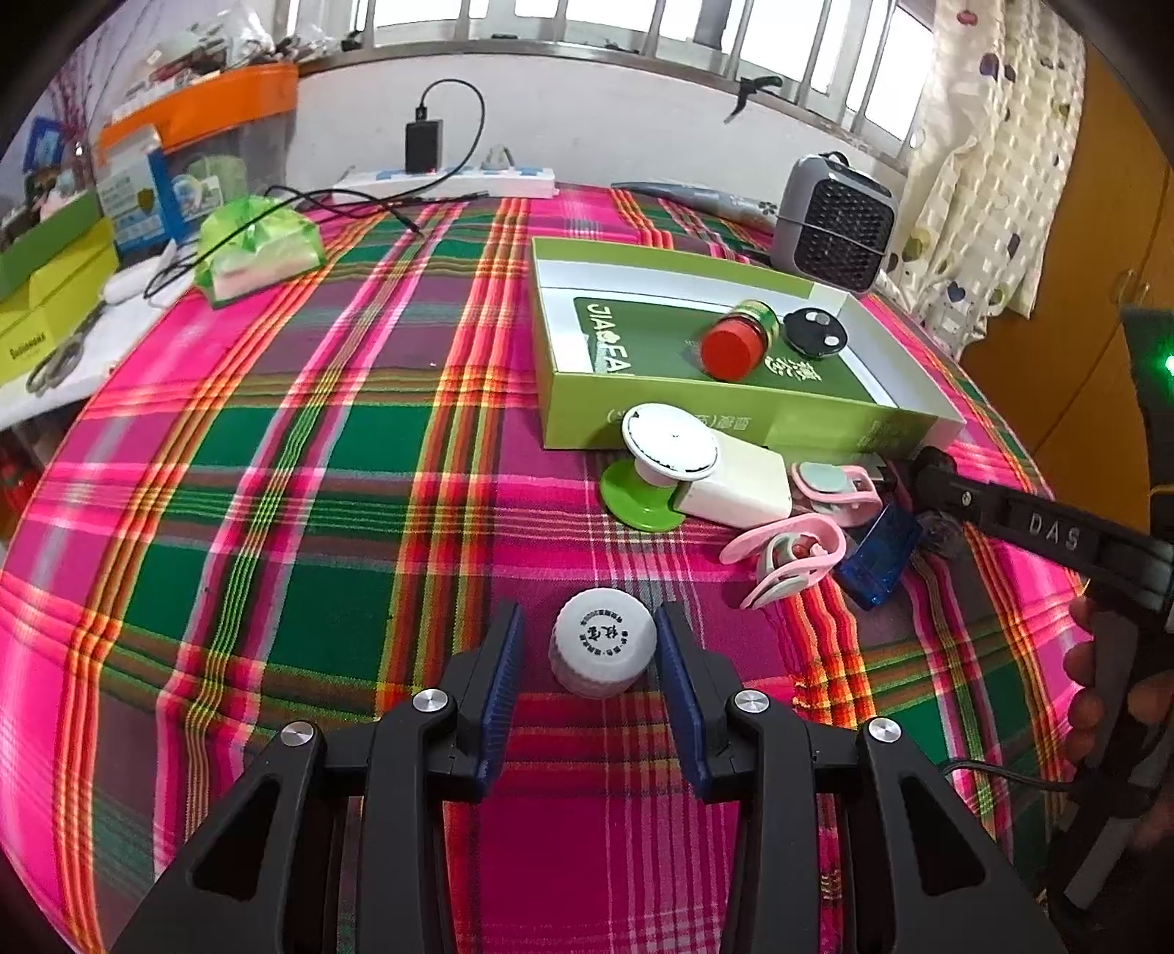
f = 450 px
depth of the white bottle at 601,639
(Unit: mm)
111 millimeters

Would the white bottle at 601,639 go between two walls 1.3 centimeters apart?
no

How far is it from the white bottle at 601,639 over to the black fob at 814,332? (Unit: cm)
25.0 centimeters

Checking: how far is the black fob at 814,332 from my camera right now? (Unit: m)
0.254 meters

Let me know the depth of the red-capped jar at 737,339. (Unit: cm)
19.8 centimeters

